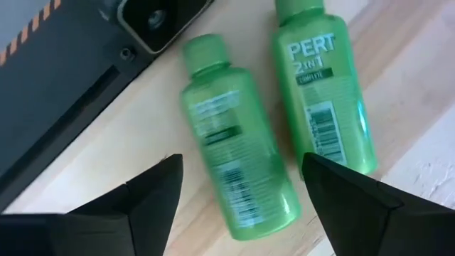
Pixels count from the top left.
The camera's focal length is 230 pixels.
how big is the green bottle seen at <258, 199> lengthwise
Probably 97 millimeters.

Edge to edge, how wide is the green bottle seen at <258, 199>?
33 millimeters

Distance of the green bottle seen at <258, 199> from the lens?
Its depth is about 103 millimeters.

